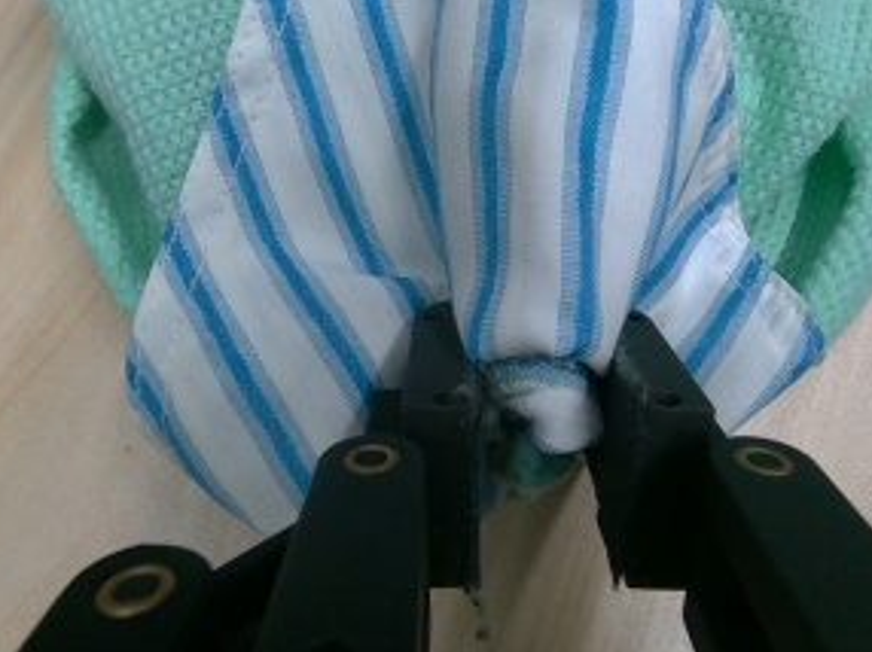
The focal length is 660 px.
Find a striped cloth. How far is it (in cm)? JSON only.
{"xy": [468, 150], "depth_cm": 8.2}
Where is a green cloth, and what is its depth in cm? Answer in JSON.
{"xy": [830, 7], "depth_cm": 9.4}
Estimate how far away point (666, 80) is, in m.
0.08
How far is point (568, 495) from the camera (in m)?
0.11
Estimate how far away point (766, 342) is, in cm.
9.5
